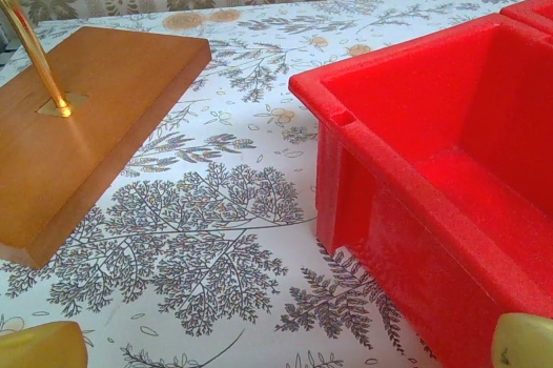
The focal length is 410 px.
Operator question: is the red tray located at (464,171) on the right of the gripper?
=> yes
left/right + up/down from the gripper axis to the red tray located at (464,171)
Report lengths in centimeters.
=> 10.3 right; 2.2 down
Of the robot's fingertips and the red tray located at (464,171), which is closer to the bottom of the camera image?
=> the robot's fingertips
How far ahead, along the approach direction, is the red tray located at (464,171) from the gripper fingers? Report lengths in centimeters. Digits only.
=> 14.6
